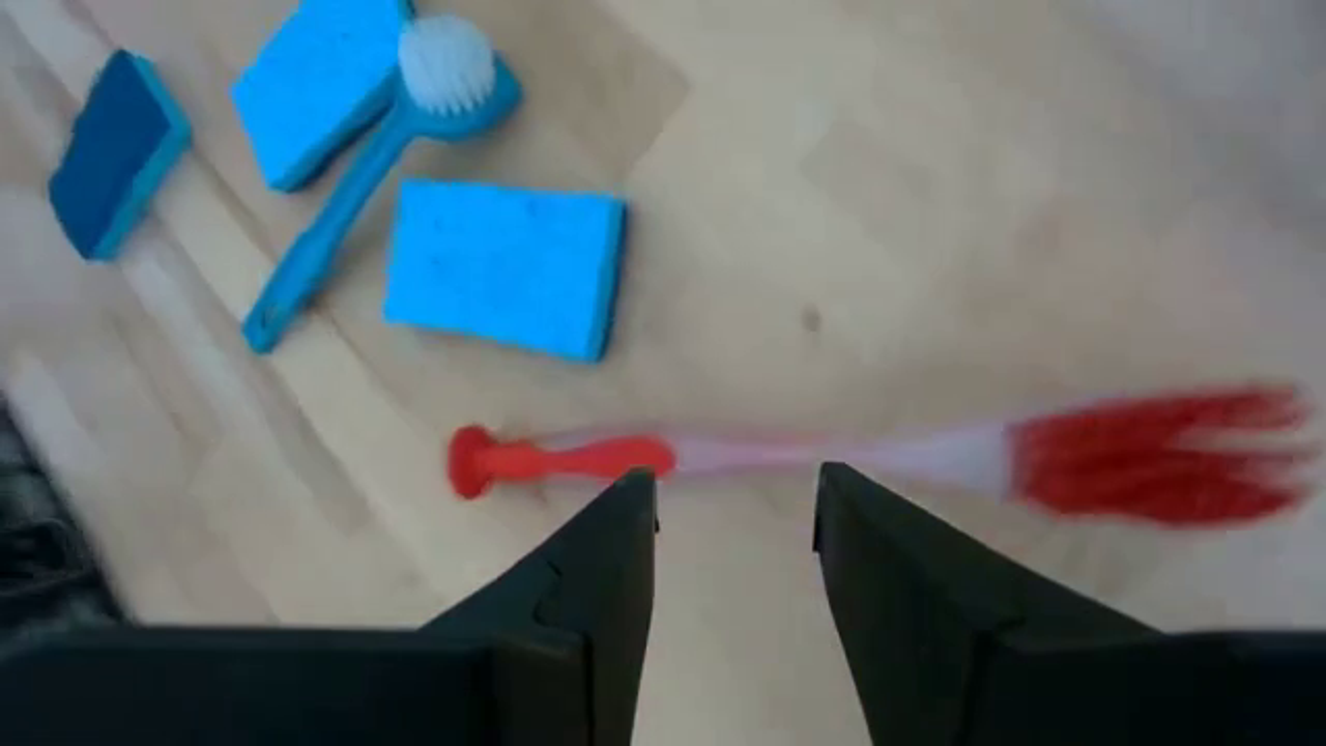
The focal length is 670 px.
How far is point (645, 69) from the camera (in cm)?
26.0
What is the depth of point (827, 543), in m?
0.10
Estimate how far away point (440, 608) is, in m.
0.31
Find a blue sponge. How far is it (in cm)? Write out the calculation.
Pixel: (504, 251)
Edge pixels: (493, 338), (514, 188)
Span in the image = √((514 − 493)² + (338 − 188)²) = 151 px
Actual span ≈ 6.1 cm
Distance from the camera = focal length × actual span ÷ span in the image = 670 × 6.1 ÷ 151 = 27.1 cm
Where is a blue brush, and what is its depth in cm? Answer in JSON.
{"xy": [458, 90], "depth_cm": 25.6}
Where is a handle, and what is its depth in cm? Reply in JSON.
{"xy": [311, 255], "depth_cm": 30.8}
